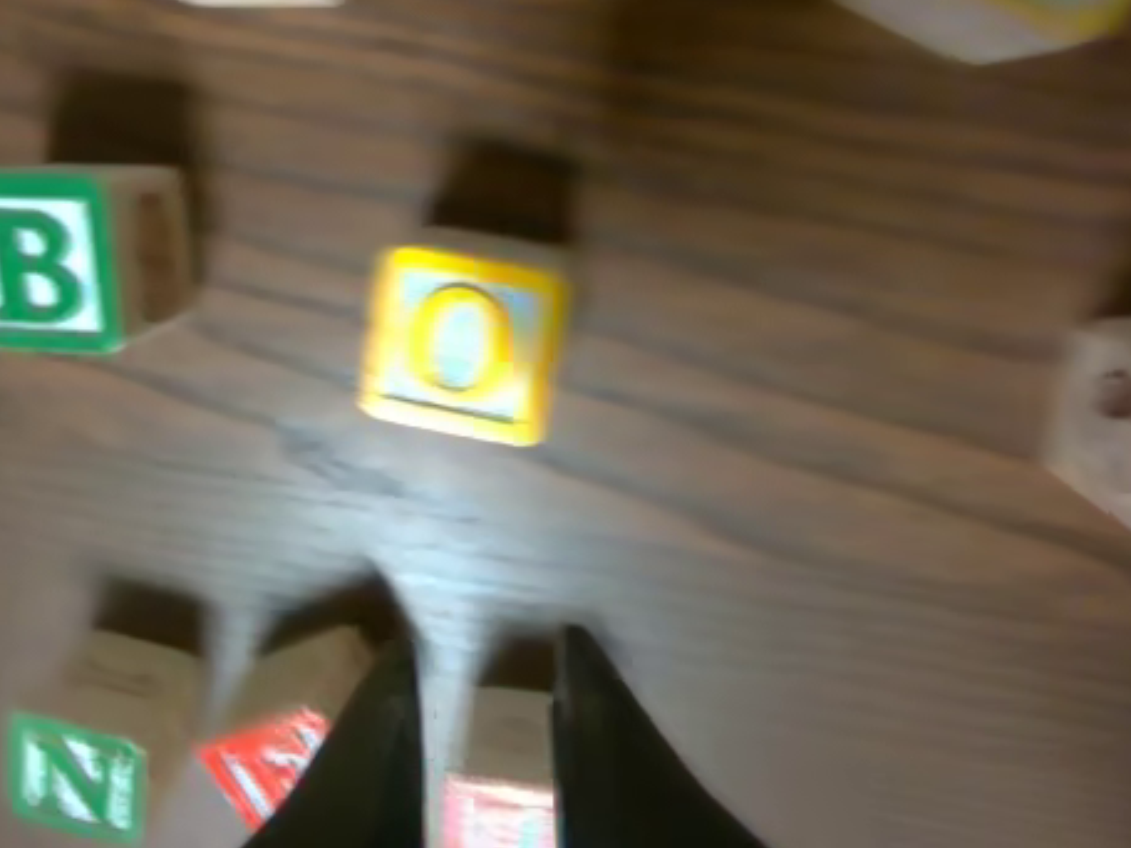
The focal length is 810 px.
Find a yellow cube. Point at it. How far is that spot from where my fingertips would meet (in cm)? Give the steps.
Where the fingertips would meet: at (464, 703), depth ≈ 9.5 cm
Yellow cube: at (470, 288), depth ≈ 12.8 cm
Forward = object depth - fingertip depth = 12.8 - 9.5 = 3.3 cm
Right of the fingertips ≈ 0.1 cm
Down from the fingertips ≈ -5.4 cm
Straight-line distance = √(forward² + right² + down²) = √(3.3² + 0.1² + (-5.4)²) = 6.3 cm
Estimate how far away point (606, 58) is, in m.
0.142
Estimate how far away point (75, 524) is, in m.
0.186
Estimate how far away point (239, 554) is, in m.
0.183
